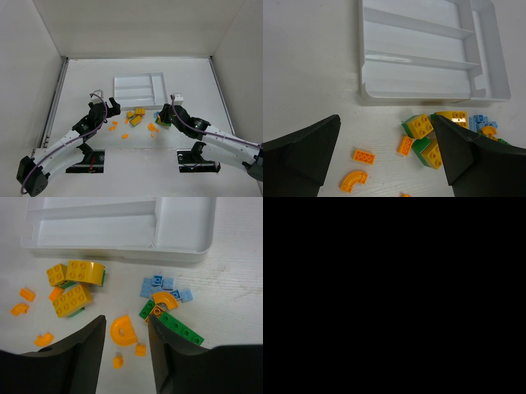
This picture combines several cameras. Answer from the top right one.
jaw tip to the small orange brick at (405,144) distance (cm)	14.4
